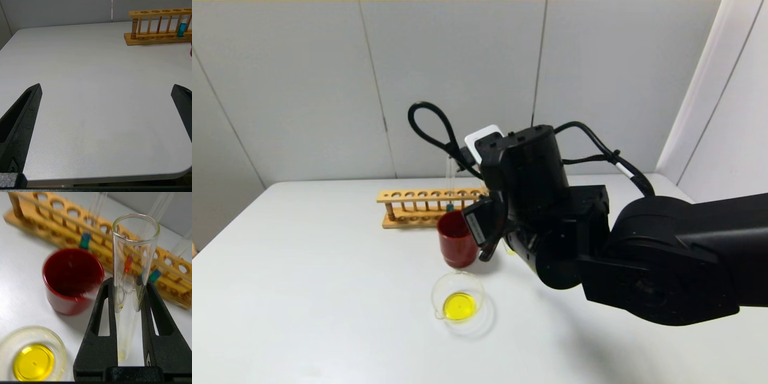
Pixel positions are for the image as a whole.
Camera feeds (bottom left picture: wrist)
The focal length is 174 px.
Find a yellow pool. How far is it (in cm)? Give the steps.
Position in the image: (29, 355)
Endpoints: (13, 362), (54, 362)
Apparent size = 54 - 13 = 41 px
True size ≈ 5.6 cm
Distance from the camera = focal length · true size / apparent size = 174 · 5.6 / 41 = 23.8 cm
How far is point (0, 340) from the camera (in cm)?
25.0
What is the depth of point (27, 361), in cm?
24.8
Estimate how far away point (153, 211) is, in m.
0.442
